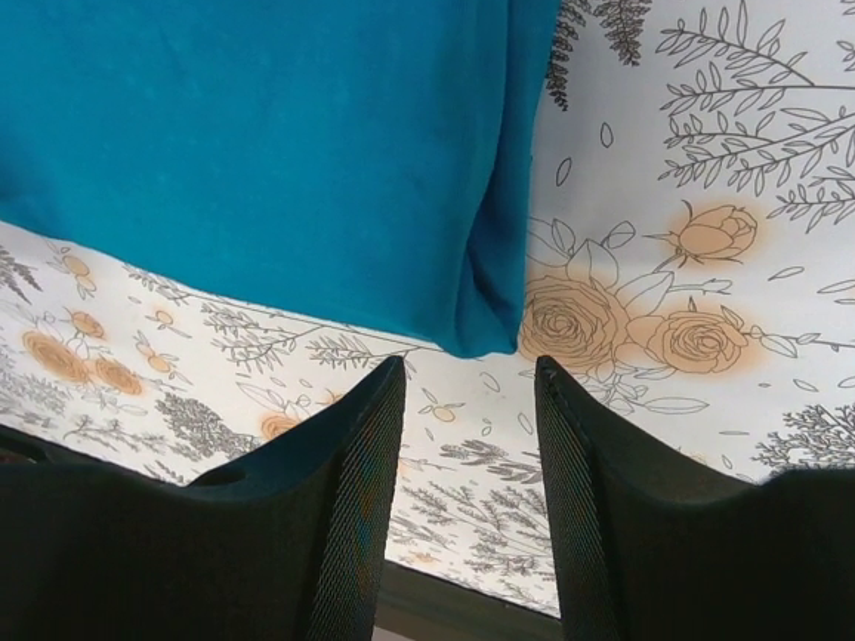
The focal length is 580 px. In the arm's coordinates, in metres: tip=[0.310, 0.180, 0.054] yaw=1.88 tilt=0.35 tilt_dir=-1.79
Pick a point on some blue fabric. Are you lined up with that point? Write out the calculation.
Blue fabric: at (281, 119)
Where the gripper would land: (486, 327)
Offset right in the picture ≈ -0.057 m
Offset up in the picture ≈ 0.050 m
Picture right, in the arm's axes = (cos(yaw), sin(yaw)) = (cos(1.88), sin(1.88)) = (-0.304, 0.953)
Picture up, in the arm's axes = (-sin(yaw), cos(yaw)) = (-0.953, -0.304)
Move = offset right × picture right + offset up × picture up = -0.057 × (-0.304, 0.953) + 0.050 × (-0.953, -0.304) = (-0.030, -0.070) m
Target = tip + move = (0.310, 0.180) + (-0.030, -0.070) = (0.280, 0.110) m
Distance to move = √((-0.030)² + (-0.070)²) = 0.076 m
Lined up (within 0.02 m)? 0.076 ≥ 0.02, so no
